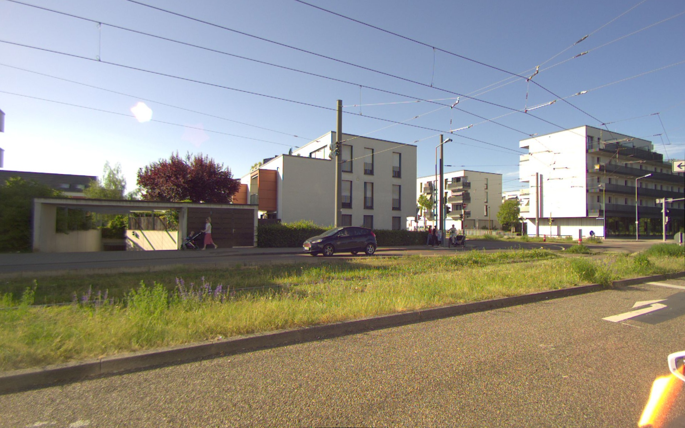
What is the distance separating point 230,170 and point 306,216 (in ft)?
23.7

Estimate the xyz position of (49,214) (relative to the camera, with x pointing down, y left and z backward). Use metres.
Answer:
(-0.10, 15.82, -18.78)

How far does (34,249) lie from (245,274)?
1326cm

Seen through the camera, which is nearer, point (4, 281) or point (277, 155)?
point (4, 281)

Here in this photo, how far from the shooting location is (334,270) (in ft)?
34.3

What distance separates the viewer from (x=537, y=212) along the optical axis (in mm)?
59059

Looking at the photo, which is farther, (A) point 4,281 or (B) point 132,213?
(B) point 132,213

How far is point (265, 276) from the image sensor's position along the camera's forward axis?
950cm

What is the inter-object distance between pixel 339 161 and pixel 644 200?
64943 millimetres

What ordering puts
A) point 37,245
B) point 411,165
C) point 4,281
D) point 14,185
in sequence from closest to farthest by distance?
point 4,281
point 37,245
point 14,185
point 411,165

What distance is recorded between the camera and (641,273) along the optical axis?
9.51m

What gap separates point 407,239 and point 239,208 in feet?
44.4

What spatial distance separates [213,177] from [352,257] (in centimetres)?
1644

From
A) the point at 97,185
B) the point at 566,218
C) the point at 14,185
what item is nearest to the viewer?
the point at 14,185

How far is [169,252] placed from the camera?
17066mm

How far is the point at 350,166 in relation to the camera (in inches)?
1188

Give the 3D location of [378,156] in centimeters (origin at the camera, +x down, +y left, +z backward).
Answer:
(-519, -305, -3177)

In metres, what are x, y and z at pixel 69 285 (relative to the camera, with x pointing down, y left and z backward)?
(1.47, 6.10, -7.78)

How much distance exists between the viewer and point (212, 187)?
26853 millimetres

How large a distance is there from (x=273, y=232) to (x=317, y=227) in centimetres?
319

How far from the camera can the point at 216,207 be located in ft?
68.8

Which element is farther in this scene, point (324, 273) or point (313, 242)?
point (313, 242)

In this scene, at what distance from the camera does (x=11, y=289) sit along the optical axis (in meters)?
7.24
